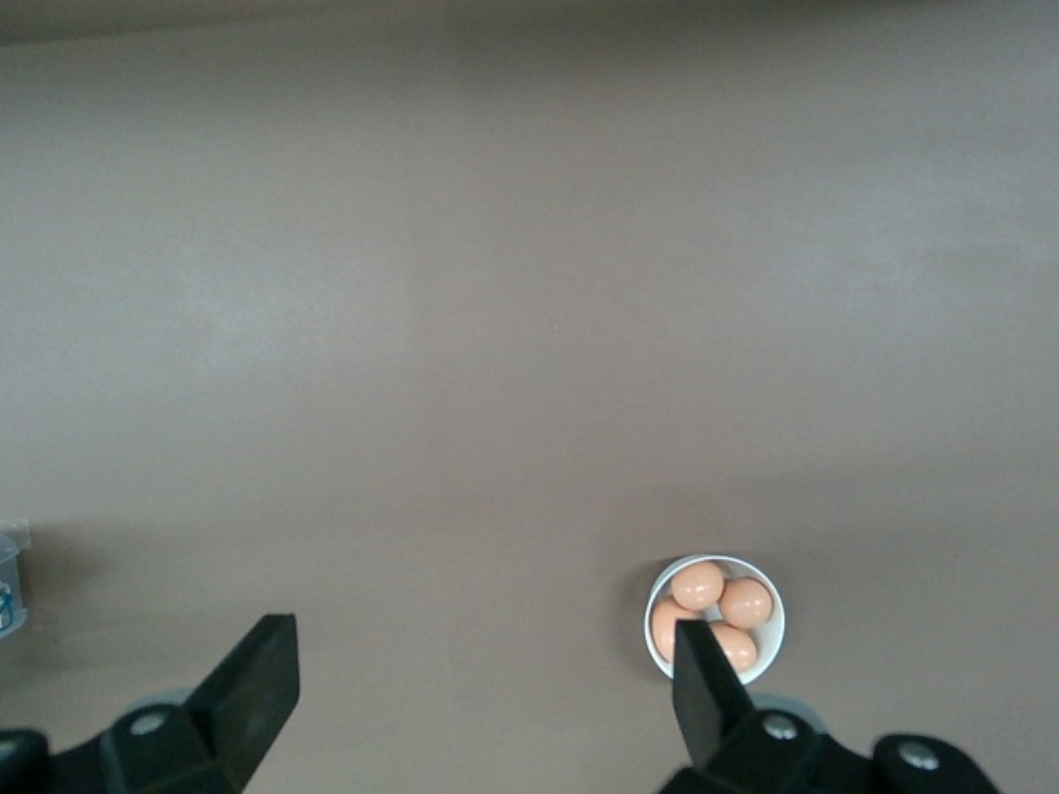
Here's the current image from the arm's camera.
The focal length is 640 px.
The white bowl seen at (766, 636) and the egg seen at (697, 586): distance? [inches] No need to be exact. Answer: 3 inches
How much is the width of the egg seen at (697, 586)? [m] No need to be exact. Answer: 0.04 metres
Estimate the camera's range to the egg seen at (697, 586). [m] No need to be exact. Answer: 0.53 metres
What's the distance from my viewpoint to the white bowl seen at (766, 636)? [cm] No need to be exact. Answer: 53 centimetres
